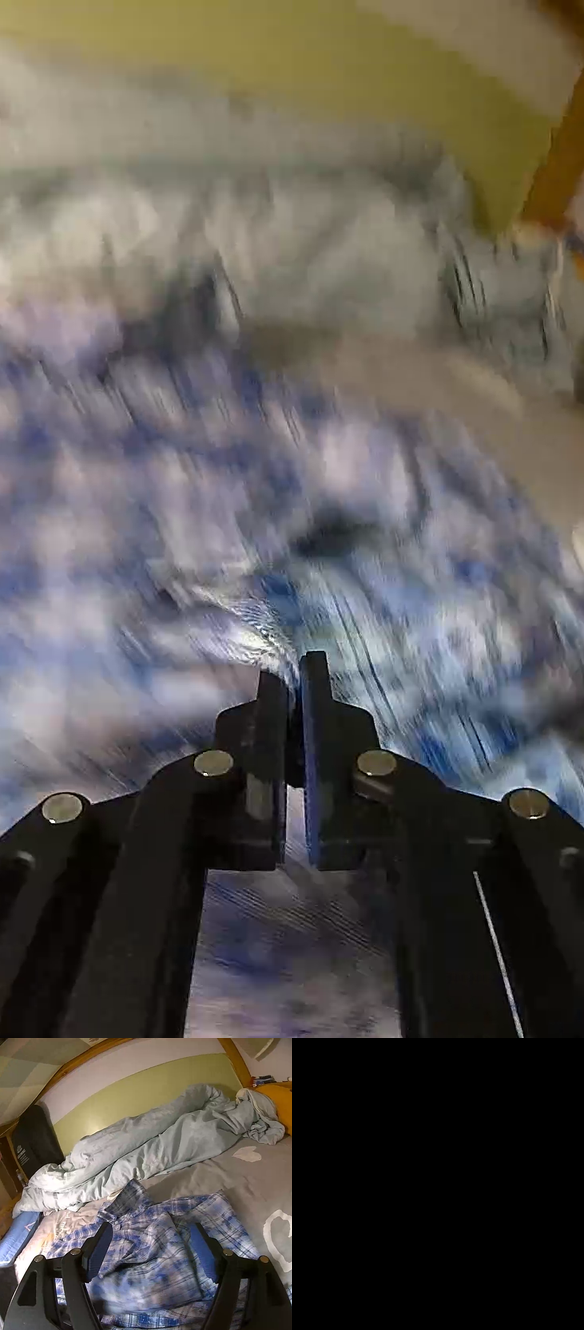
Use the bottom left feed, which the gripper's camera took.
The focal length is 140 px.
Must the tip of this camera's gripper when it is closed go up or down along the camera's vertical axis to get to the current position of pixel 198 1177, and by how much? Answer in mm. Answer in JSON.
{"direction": "up", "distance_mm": 60}

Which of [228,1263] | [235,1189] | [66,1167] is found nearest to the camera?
[228,1263]

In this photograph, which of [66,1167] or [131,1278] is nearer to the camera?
[131,1278]

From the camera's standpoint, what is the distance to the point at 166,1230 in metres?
0.24

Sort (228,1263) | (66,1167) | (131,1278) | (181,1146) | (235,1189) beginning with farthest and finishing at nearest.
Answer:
(66,1167) → (181,1146) → (235,1189) → (131,1278) → (228,1263)

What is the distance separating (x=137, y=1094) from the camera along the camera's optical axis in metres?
0.75

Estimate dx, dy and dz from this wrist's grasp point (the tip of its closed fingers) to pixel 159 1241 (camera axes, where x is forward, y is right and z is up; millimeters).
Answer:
(97, 19, -59)

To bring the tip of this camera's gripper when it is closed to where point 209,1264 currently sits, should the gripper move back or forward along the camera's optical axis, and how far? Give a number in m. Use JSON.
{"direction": "back", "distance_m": 0.060}

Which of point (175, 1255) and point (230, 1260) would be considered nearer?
point (230, 1260)

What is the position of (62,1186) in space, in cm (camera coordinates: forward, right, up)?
(60.5, -41.8, -1.0)

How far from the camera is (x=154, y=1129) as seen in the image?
537 millimetres

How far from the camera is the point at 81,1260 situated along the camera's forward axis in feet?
0.23

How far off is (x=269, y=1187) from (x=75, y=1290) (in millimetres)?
355

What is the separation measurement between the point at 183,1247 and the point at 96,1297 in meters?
0.18

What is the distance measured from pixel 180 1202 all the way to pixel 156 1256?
153mm

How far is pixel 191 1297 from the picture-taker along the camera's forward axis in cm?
12.4

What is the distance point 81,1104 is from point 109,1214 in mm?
827

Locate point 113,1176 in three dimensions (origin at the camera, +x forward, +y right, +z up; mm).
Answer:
(559, -135, 29)

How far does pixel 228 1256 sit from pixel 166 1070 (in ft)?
3.26

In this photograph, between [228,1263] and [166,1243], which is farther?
[166,1243]

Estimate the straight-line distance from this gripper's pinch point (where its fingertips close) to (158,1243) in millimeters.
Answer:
113

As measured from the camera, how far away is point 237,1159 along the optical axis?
1.247 feet

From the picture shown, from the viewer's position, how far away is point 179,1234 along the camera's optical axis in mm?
223

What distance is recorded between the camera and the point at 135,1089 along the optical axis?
2.424ft

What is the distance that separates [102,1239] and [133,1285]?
0.14 meters

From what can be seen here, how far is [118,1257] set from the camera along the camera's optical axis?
0.819 ft

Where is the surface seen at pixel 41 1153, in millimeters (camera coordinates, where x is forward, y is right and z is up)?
(879, -855, 254)
